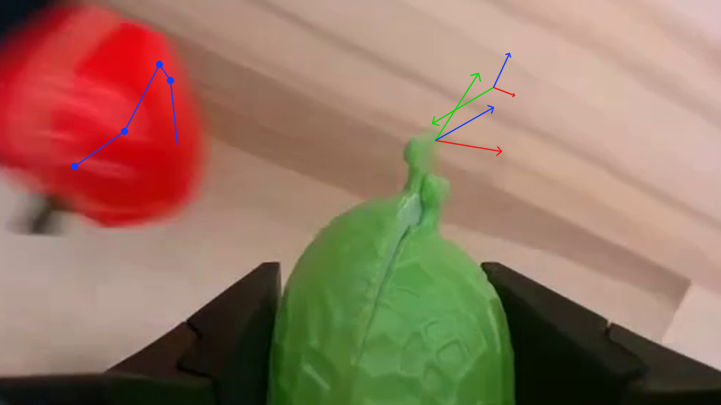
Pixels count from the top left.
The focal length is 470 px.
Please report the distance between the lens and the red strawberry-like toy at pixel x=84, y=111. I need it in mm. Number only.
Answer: 111
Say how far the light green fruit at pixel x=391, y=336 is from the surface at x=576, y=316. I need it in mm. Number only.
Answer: 32
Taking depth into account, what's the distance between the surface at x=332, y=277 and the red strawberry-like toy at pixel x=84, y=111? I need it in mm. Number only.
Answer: 78
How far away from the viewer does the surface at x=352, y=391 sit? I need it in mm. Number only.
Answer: 70
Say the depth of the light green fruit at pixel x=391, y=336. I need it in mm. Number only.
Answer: 73
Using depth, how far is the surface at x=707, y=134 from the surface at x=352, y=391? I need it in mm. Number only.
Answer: 199
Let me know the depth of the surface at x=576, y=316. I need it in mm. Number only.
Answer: 79
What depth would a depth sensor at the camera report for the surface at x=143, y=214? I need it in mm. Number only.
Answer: 124
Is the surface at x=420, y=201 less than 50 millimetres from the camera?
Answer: No.
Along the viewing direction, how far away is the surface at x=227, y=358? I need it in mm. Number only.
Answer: 62
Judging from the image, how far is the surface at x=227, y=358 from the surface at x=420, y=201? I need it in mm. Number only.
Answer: 47
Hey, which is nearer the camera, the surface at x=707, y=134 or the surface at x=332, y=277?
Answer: surface at x=332, y=277
